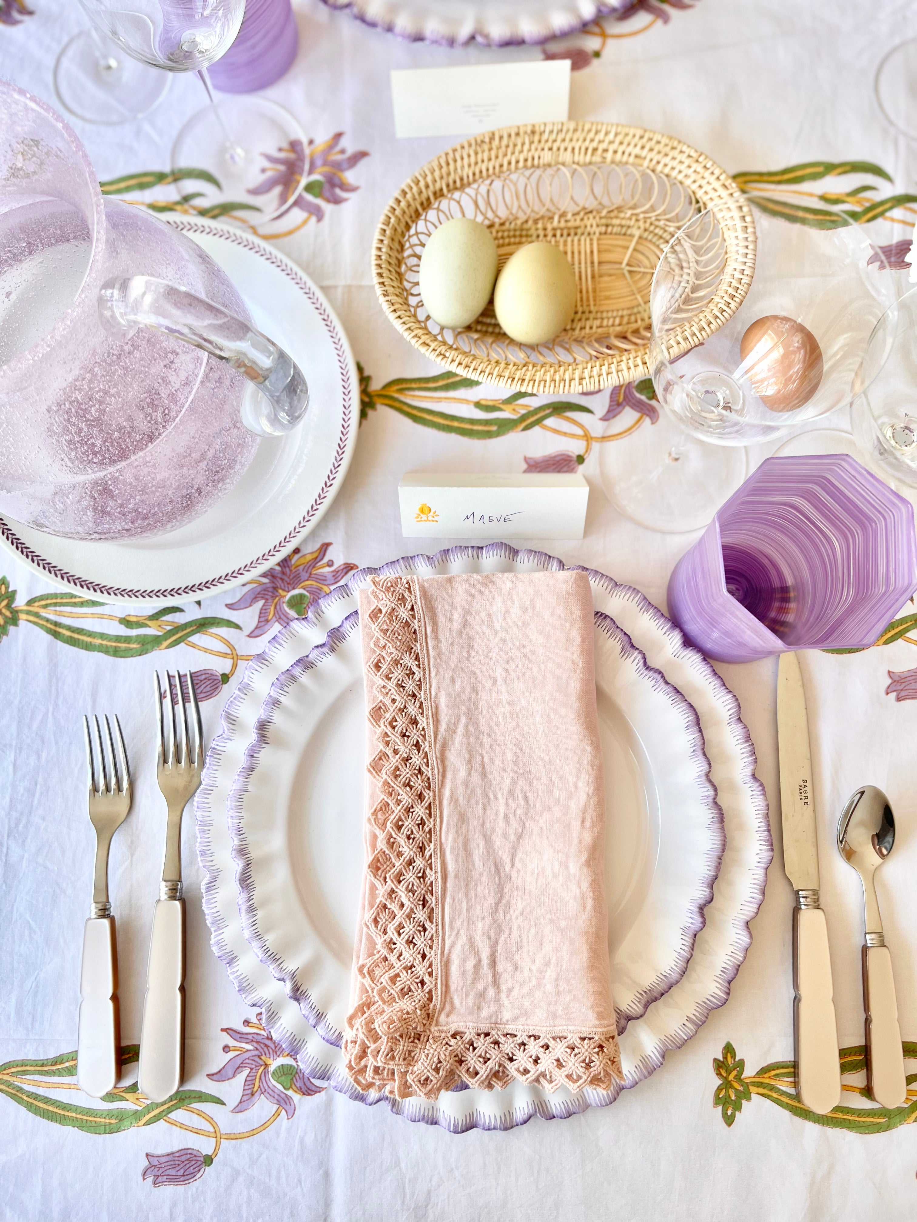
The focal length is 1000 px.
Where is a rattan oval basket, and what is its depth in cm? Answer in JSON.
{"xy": [586, 221], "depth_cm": 59.0}
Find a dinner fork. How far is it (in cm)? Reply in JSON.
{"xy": [170, 895], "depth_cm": 52.0}
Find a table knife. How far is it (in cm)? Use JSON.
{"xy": [806, 906], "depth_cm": 50.8}
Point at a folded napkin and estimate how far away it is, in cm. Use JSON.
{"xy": [483, 840], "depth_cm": 46.6}
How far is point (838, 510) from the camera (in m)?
0.472
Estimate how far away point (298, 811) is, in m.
0.521
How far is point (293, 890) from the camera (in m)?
0.506
